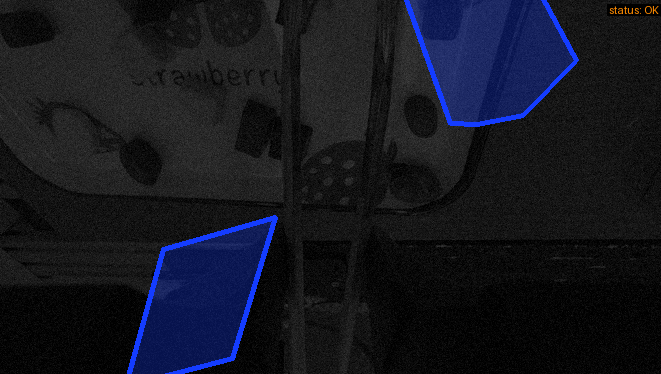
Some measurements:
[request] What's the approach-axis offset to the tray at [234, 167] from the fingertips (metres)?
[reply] 0.103 m
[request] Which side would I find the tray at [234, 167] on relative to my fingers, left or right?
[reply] left
